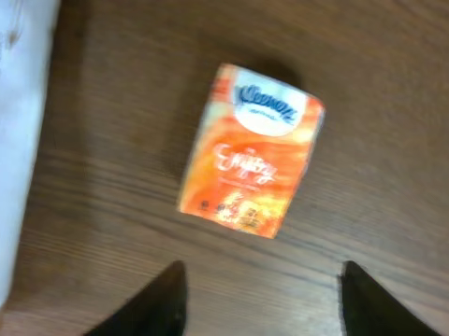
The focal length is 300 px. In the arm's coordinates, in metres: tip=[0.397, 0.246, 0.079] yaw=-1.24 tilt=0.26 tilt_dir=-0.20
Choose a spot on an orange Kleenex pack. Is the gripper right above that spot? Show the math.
Orange Kleenex pack: at (261, 120)
Going straight down, the gripper lands at: (244, 212)
Offset right in the picture ≈ 0.007 m
Offset up in the picture ≈ 0.046 m
Picture right, in the arm's axes = (cos(yaw), sin(yaw)) = (cos(-1.24), sin(-1.24)) = (0.325, -0.946)
Picture up, in the arm's axes = (-sin(yaw), cos(yaw)) = (0.946, 0.325)
Move = offset right × picture right + offset up × picture up = 0.007 × (0.325, -0.946) + 0.046 × (0.946, 0.325) = (0.046, 0.008) m
Target = tip + move = (0.397, 0.246) + (0.046, 0.008) = (0.443, 0.254) m
Distance to move = √(0.046² + 0.008²) = 0.047 m
Lined up (within 0.02 m)? 0.047 ≥ 0.02, so no
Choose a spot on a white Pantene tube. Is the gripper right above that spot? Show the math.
White Pantene tube: at (7, 24)
Going straight down, the gripper lands at: (244, 212)
Offset right in the picture ≈ -0.099 m
Offset up in the picture ≈ 0.086 m
Picture right, in the arm's axes = (cos(yaw), sin(yaw)) = (cos(-1.24), sin(-1.24)) = (0.325, -0.946)
Picture up, in the arm's axes = (-sin(yaw), cos(yaw)) = (0.946, 0.325)
Move = offset right × picture right + offset up × picture up = -0.099 × (0.325, -0.946) + 0.086 × (0.946, 0.325) = (0.049, 0.122) m
Target = tip + move = (0.397, 0.246) + (0.049, 0.122) = (0.446, 0.368) m
Distance to move = √(0.049² + 0.122²) = 0.131 m
Lined up (within 0.02 m)? 0.131 ≥ 0.02, so no
